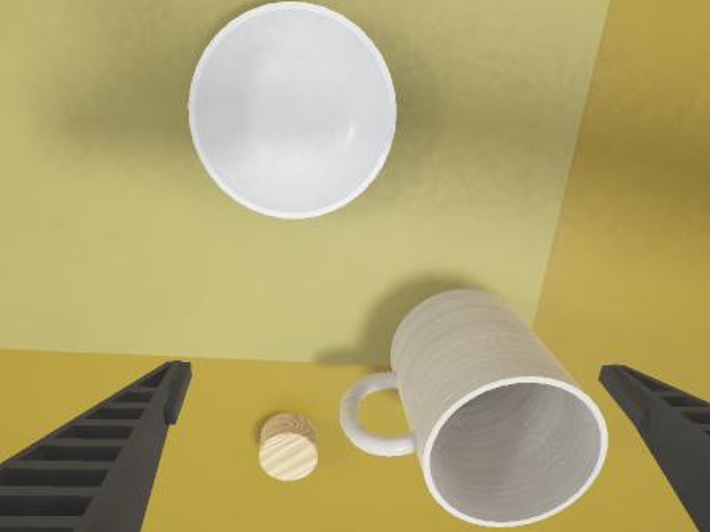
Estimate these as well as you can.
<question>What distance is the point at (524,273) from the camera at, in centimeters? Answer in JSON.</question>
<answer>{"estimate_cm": 35.0}</answer>
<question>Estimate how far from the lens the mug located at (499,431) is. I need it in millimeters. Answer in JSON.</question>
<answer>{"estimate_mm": 345}</answer>
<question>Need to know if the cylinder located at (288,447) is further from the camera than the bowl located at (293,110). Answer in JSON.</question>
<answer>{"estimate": true}</answer>
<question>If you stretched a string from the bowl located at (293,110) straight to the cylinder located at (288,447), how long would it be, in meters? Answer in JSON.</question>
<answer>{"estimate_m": 0.205}</answer>
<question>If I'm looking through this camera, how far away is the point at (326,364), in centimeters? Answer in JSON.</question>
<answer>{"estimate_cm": 36.1}</answer>
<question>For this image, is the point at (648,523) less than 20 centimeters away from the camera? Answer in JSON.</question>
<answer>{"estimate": false}</answer>
